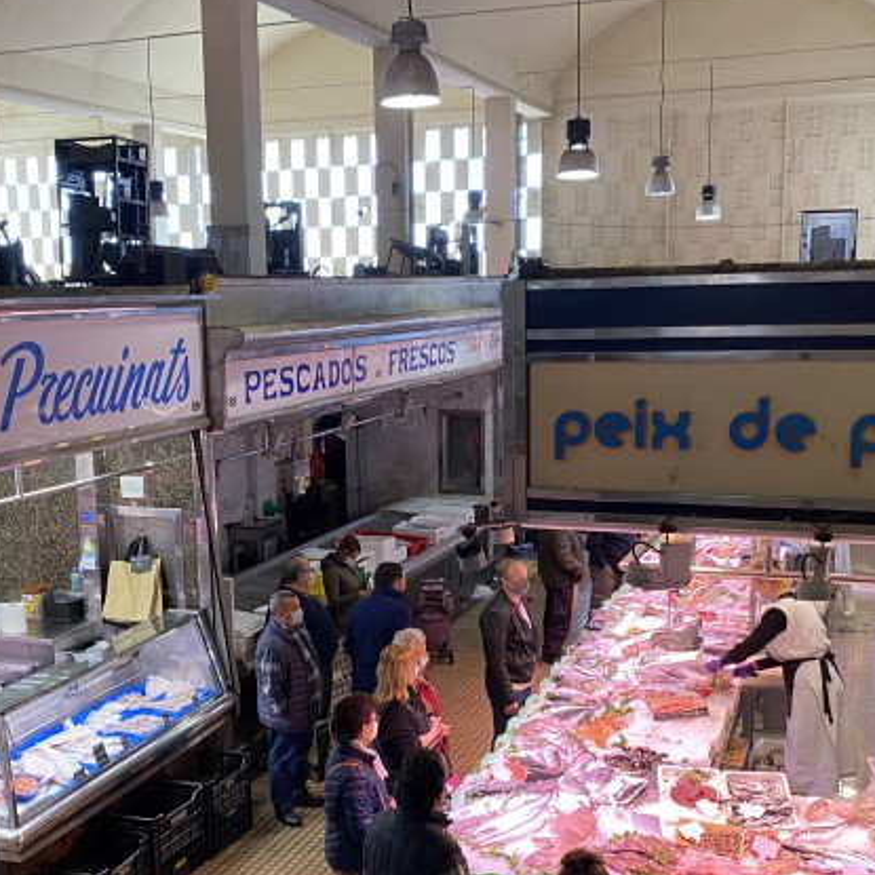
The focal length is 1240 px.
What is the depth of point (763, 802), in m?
5.95
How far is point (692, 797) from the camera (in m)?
6.02
